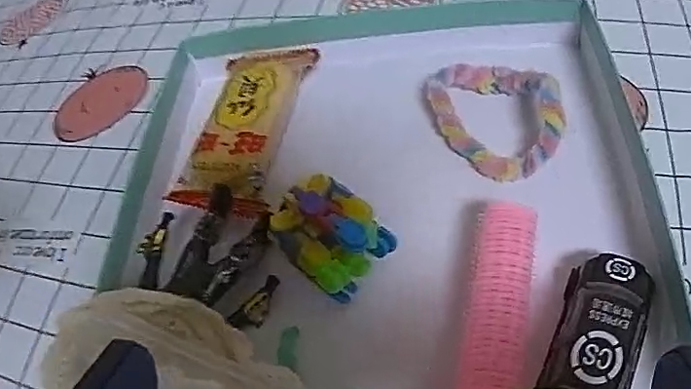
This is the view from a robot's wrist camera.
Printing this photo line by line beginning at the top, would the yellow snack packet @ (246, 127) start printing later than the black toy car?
No
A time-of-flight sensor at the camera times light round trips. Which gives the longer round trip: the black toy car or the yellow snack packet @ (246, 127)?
The yellow snack packet
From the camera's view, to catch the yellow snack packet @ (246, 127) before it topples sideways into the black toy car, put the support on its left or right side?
Right
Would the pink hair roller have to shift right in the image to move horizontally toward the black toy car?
Yes
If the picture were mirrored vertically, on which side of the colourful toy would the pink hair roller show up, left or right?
Right
